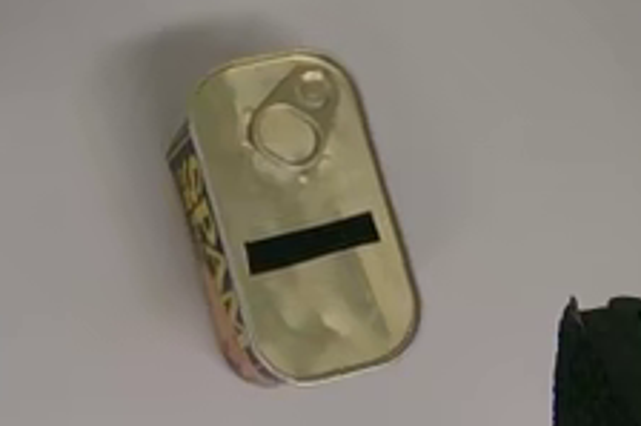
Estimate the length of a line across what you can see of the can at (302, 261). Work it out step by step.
Real span ≈ 10.0 cm
Edges: (246, 58), (334, 375)
Apparent span = sqrt((334 - 246)^2 + (375 - 58)^2) = 329 px
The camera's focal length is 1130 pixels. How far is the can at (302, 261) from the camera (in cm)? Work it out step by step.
Depth = focal length * real span / apparent span = 1130 * 10.0 / 329 = 34.3 cm
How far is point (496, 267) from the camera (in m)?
0.407
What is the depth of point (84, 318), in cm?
36.8
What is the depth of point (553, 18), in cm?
42.9
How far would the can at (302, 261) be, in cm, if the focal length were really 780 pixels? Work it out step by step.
Depth = focal length * real span / apparent span = 780 * 10.0 / 329 = 23.7 cm
